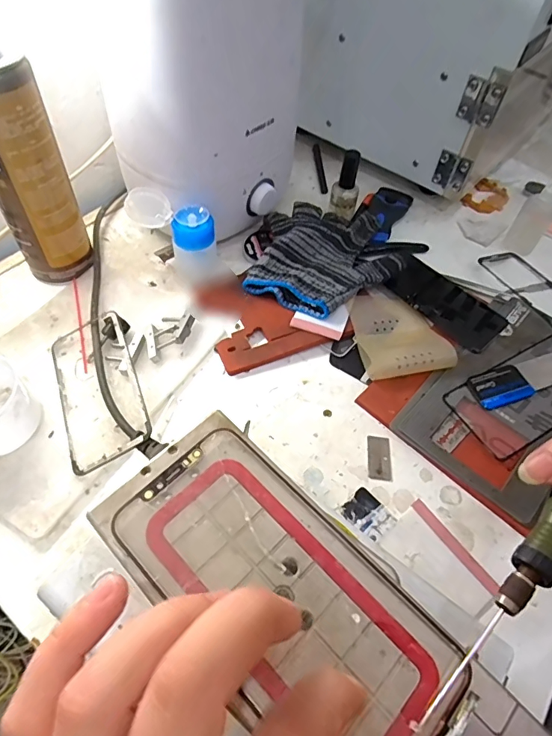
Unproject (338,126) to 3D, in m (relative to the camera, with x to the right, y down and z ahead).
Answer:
(0.080, -0.311, 0.588)

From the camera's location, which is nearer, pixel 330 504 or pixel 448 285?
pixel 330 504

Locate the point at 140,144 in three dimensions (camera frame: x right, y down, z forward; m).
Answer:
(-0.125, -0.205, 0.421)

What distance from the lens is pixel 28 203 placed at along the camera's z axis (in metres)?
0.391

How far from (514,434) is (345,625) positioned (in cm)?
28.1

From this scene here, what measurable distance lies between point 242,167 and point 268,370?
201 millimetres

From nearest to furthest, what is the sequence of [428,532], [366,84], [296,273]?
[428,532] < [296,273] < [366,84]

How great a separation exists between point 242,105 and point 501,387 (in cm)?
34.1

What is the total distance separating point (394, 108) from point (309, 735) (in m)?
0.587

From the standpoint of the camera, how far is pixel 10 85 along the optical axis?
332 millimetres

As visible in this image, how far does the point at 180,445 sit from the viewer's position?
0.214m

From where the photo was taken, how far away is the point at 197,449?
21.0 cm

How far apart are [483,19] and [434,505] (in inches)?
17.20

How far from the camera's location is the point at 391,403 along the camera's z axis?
405mm

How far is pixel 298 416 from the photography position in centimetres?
40.0

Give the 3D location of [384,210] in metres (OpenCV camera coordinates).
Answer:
(0.130, -0.189, 0.550)

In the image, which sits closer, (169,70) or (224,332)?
(169,70)

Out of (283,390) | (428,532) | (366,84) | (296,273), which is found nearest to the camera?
(428,532)

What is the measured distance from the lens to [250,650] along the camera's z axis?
0.124 metres

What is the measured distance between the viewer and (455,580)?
326 mm

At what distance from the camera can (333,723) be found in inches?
5.14

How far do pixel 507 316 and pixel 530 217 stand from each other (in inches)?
5.33
